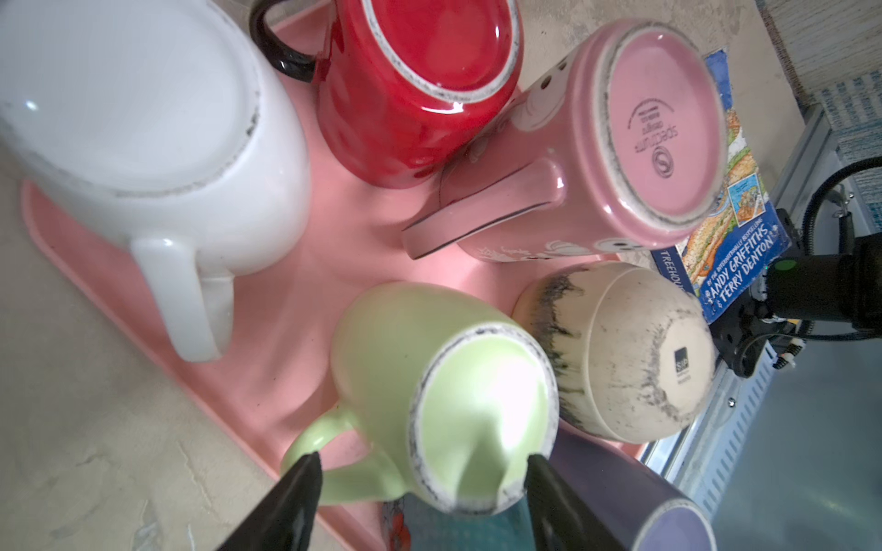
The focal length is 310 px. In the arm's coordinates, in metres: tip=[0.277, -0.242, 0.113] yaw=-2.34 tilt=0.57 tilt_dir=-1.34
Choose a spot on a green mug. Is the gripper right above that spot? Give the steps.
Green mug: at (442, 373)
Spot straight below the gripper: (420, 444)
Gap right in the picture ≈ 0.007 m
Gap up in the picture ≈ 0.020 m
Picture right, in the arm's axes = (cos(yaw), sin(yaw)) = (cos(-2.34), sin(-2.34)) = (-0.696, -0.718)
Picture up, in the arm's axes = (-sin(yaw), cos(yaw)) = (0.718, -0.696)
Move = gap right * picture right + gap up * picture up = 0.007 * (-0.696, -0.718) + 0.020 * (0.718, -0.696) = (0.009, -0.019) m
New position = tip + move = (0.277, -0.242) + (0.009, -0.019) = (0.286, -0.261) m
Length of the move = sqrt(0.009^2 + (-0.019)^2) = 0.021 m
Lined up (within 0.02 m)? 0.021 >= 0.02, so no
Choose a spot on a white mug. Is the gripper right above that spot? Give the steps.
White mug: at (151, 129)
Spot straight below the gripper: (420, 444)
Gap right in the picture ≈ -0.065 m
Gap up in the picture ≈ 0.080 m
Picture right, in the arm's axes = (cos(yaw), sin(yaw)) = (cos(-2.34), sin(-2.34)) = (-0.696, -0.718)
Picture up, in the arm's axes = (-sin(yaw), cos(yaw)) = (0.718, -0.696)
Move = gap right * picture right + gap up * picture up = -0.065 * (-0.696, -0.718) + 0.080 * (0.718, -0.696) = (0.103, -0.009) m
New position = tip + move = (0.277, -0.242) + (0.103, -0.009) = (0.380, -0.251) m
Length of the move = sqrt(0.103^2 + (-0.009)^2) = 0.103 m
Lined up (within 0.02 m)? 0.103 >= 0.02, so no
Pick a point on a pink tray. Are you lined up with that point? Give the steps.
Pink tray: at (262, 391)
Spot straight below the gripper: (420, 444)
Gap right in the picture ≈ -0.055 m
Gap up in the picture ≈ -0.012 m, ignoring height (the point only appears above the landing spot because of the viewpoint)
Picture right, in the arm's axes = (cos(yaw), sin(yaw)) = (cos(-2.34), sin(-2.34)) = (-0.696, -0.718)
Picture up, in the arm's axes = (-sin(yaw), cos(yaw)) = (0.718, -0.696)
Move = gap right * picture right + gap up * picture up = -0.055 * (-0.696, -0.718) + (-0.012) * (0.718, -0.696) = (0.030, 0.048) m
New position = tip + move = (0.277, -0.242) + (0.030, 0.048) = (0.307, -0.194) m
Length of the move = sqrt(0.030^2 + 0.048^2) = 0.057 m
Lined up (within 0.02 m)? 0.057 >= 0.02, so no
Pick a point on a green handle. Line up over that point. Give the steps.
Green handle: at (365, 480)
Spot straight below the gripper: (420, 444)
Gap right in the picture ≈ -0.012 m
Gap up in the picture ≈ -0.019 m
Picture right, in the arm's axes = (cos(yaw), sin(yaw)) = (cos(-2.34), sin(-2.34)) = (-0.696, -0.718)
Picture up, in the arm's axes = (-sin(yaw), cos(yaw)) = (0.718, -0.696)
Move = gap right * picture right + gap up * picture up = -0.012 * (-0.696, -0.718) + (-0.019) * (0.718, -0.696) = (-0.005, 0.022) m
New position = tip + move = (0.277, -0.242) + (-0.005, 0.022) = (0.272, -0.220) m
Length of the move = sqrt((-0.005)^2 + 0.022^2) = 0.023 m
Already lined up (within 0.02 m)? 0.023 >= 0.02, so no
